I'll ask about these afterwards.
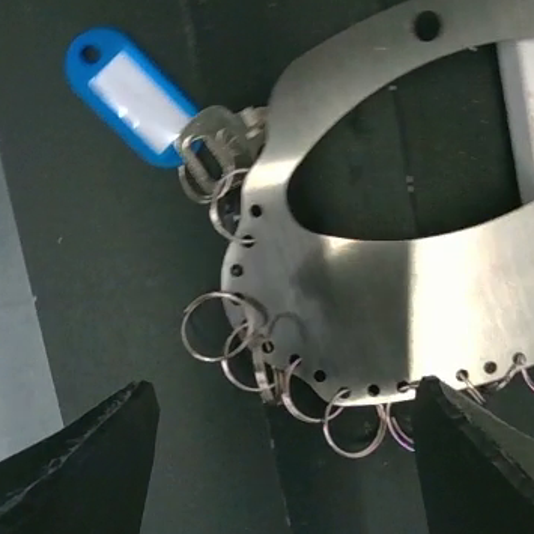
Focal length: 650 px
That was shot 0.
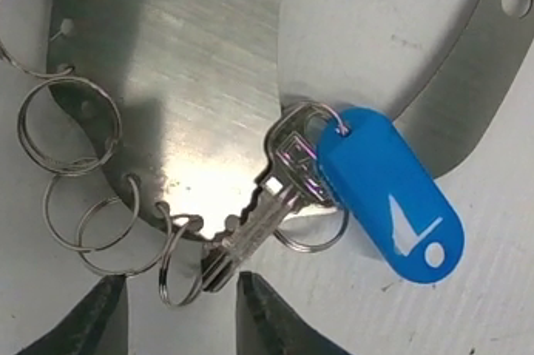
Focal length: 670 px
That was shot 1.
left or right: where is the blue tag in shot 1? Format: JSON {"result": "right"}
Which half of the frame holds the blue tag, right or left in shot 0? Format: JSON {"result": "left"}
